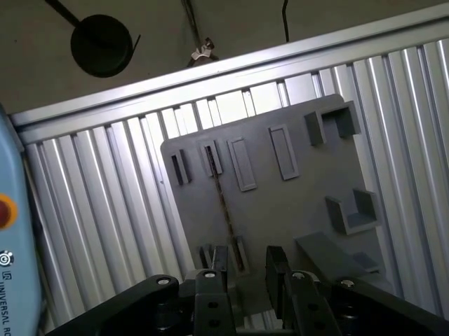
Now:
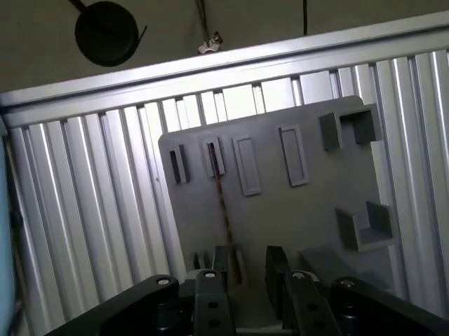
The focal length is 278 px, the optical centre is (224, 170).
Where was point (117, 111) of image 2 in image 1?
[121, 123]
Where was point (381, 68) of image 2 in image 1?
[358, 67]
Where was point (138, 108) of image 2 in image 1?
[140, 119]
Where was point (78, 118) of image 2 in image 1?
[87, 132]
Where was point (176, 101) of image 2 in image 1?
[174, 110]
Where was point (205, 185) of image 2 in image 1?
[205, 184]
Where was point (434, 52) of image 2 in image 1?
[405, 50]
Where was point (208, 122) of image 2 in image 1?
[204, 127]
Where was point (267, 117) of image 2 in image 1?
[257, 119]
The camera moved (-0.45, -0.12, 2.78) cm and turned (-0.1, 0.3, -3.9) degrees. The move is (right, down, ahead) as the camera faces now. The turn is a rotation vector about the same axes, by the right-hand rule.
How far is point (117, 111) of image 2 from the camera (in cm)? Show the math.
In image 1: (121, 123)
Lens distortion: small
Without the rotation = (121, 123) rotated by (0.1, -0.3, 3.9) degrees = (123, 115)
Disparity in x = 123 - 117 = 6 px, too small to triangulate
Depth by eye ≈ 27.6 cm
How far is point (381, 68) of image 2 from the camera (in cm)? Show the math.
In image 1: (358, 67)
Lens distortion: small
Without the rotation = (358, 67) rotated by (0.1, -0.3, 3.9) degrees = (363, 76)
Disparity in x = 363 - 381 = -18 px
Pixels from centre = 363 - 224 = 139 px
Depth = (focal length * move right - pixels from centre * move ahead) / disparity = (278 * (-0.45) - 139 * 2.78) / (-18) = (-125.1 - 386.42) / (-18) = -511.52 / (-18) = 28.4 cm
